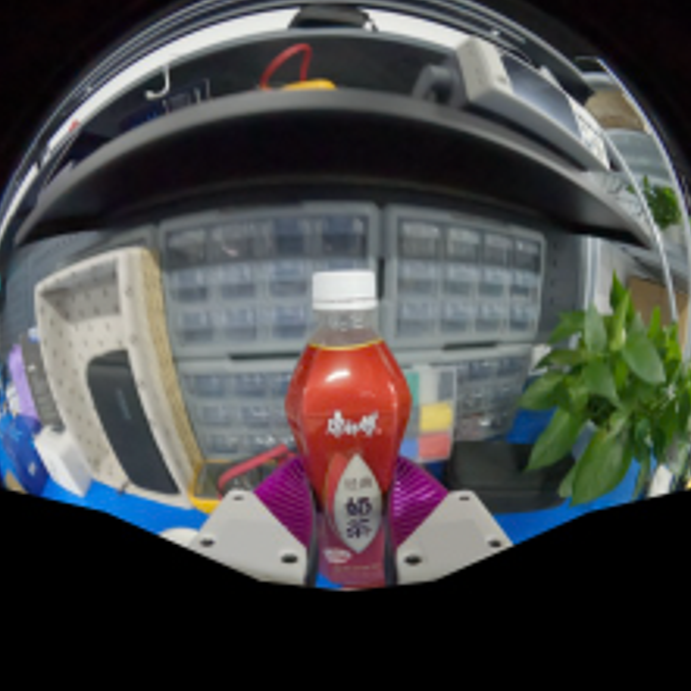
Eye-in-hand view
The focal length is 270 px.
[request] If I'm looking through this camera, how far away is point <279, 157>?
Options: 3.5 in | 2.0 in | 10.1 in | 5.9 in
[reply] 10.1 in
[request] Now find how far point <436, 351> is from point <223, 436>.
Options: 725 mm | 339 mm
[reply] 339 mm
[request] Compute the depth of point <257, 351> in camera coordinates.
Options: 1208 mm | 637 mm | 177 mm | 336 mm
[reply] 336 mm
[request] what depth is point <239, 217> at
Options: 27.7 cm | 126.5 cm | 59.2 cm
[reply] 27.7 cm
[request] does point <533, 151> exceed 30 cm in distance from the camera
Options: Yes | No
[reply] No
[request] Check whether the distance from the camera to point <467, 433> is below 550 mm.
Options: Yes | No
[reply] Yes
